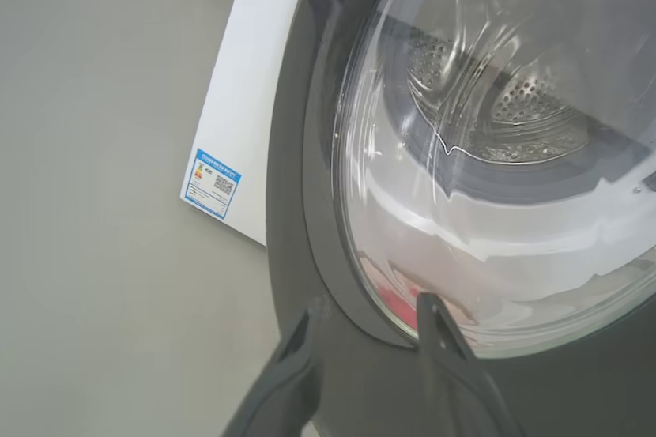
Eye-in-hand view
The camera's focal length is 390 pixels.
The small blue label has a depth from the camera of 63.3 centimetres.
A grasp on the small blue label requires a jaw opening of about 8.2 centimetres.
